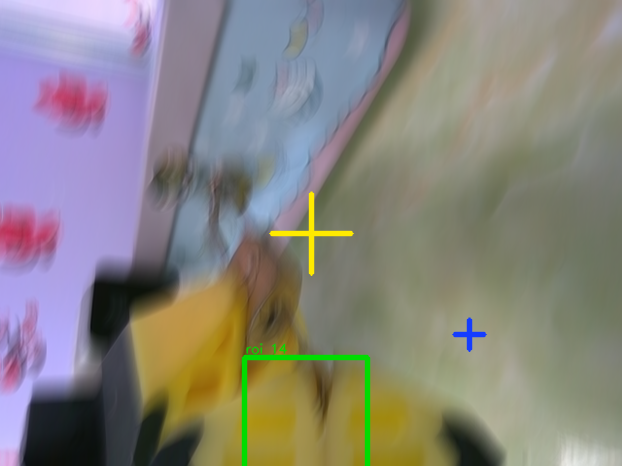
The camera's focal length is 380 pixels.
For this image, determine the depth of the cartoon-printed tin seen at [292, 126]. 5.7 inches
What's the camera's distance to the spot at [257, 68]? 4.8 inches
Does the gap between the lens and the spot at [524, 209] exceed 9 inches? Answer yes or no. no
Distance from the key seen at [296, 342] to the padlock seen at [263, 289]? 0.8 inches
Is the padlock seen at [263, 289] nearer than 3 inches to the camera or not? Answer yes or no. no
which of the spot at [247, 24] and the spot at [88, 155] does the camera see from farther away the spot at [88, 155]
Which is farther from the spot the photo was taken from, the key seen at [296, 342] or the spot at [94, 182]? the spot at [94, 182]
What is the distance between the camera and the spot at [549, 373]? 4.0 inches
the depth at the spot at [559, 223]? 3.9 inches
